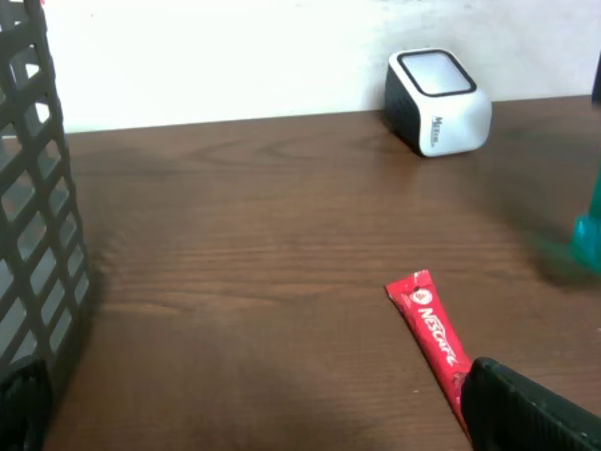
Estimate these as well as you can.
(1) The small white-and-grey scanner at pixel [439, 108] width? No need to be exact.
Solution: Approximately 12 cm
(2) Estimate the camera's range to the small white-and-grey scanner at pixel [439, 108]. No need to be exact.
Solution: Approximately 45 cm
